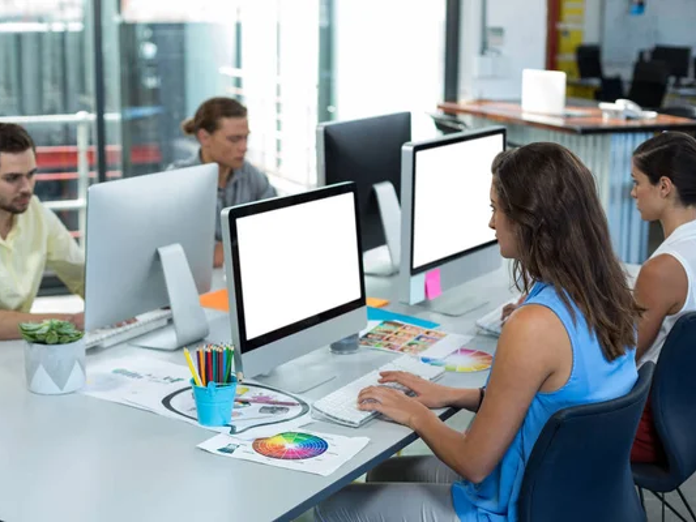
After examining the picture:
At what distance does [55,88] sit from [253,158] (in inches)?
48.9

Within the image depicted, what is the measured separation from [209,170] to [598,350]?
1.23 metres

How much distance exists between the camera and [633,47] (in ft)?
34.2

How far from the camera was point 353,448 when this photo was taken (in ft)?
6.57

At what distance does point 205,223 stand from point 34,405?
72cm

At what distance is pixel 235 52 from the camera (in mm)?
5620

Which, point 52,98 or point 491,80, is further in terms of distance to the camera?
point 491,80

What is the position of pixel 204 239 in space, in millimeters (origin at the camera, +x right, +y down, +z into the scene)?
(-368, -55, 2771)

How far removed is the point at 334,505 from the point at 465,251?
3.61 feet

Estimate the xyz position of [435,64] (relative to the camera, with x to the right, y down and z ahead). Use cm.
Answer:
(54, -121, 668)

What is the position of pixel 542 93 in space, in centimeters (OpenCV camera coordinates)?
(111, -96, 617)

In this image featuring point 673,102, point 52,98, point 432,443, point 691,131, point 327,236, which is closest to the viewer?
point 432,443

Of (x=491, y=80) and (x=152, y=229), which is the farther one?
(x=491, y=80)

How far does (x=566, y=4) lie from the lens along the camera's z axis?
10.2 metres

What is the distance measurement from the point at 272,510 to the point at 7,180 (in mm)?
1469

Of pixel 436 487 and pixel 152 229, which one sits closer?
pixel 436 487

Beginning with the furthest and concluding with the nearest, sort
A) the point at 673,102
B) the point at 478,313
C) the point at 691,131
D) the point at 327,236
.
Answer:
the point at 673,102 > the point at 691,131 > the point at 478,313 > the point at 327,236

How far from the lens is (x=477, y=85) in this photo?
6.73 metres

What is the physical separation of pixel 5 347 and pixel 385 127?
1.27 metres

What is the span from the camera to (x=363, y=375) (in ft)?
7.97

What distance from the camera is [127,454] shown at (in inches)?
77.9

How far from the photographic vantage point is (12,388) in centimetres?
232

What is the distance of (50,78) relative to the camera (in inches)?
204
